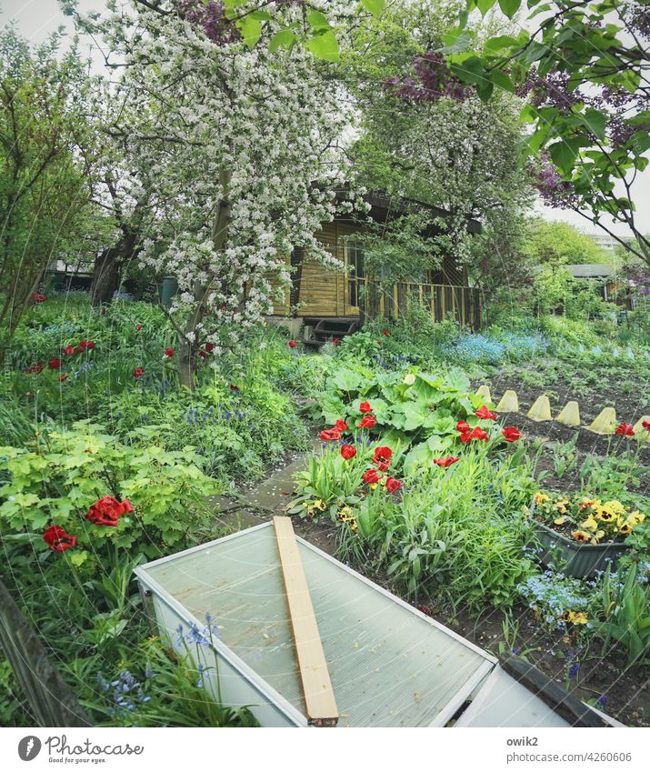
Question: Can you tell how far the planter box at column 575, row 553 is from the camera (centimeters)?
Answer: I'd say 220 centimeters.

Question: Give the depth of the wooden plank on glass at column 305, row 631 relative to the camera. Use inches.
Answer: Roughly 61 inches from the viewpoint.

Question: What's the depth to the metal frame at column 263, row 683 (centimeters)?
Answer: I'd say 135 centimeters.

